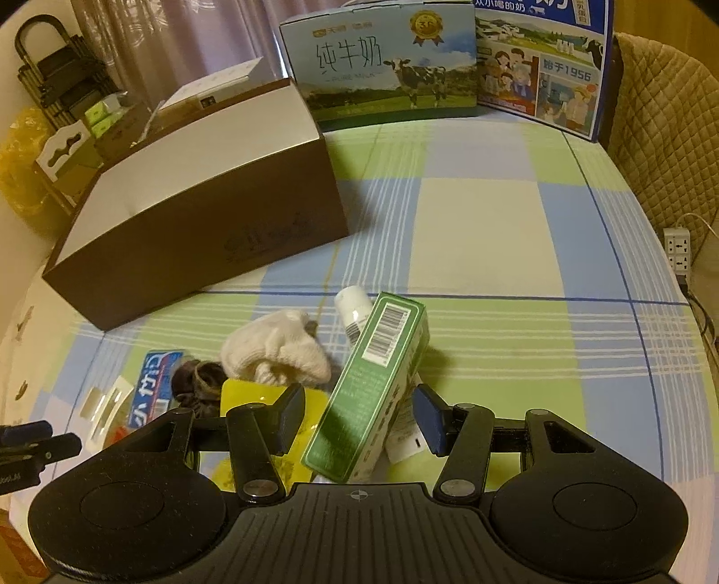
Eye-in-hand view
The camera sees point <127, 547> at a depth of 0.034 metres.
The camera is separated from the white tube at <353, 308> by 0.267 metres.
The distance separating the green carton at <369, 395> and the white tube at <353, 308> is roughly 0.098 metres.
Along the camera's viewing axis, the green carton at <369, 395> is 0.182 metres out.
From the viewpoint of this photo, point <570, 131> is 0.400 metres away.
